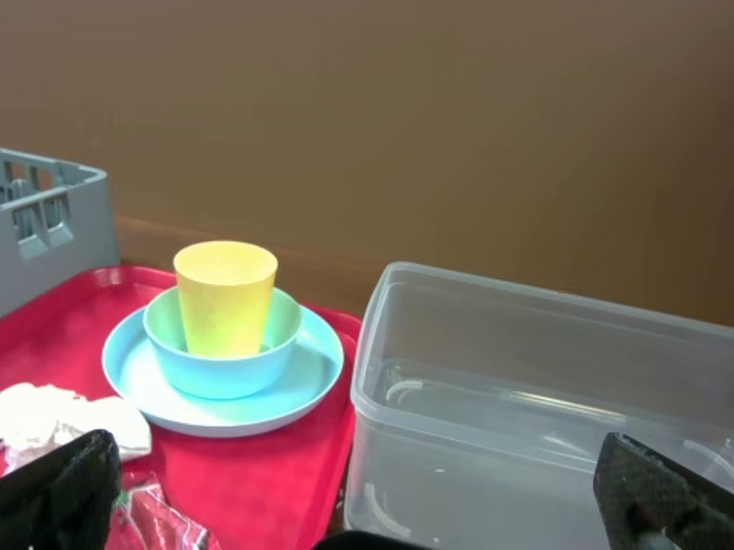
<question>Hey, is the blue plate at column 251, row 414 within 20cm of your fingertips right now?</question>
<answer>Nope</answer>
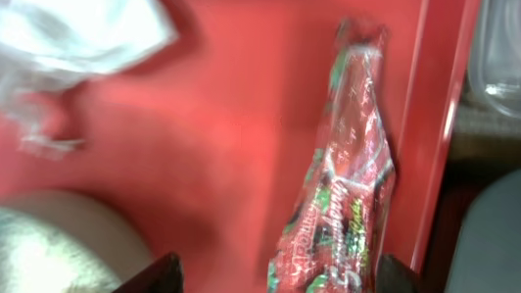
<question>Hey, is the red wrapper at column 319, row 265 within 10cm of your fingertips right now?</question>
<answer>Yep</answer>
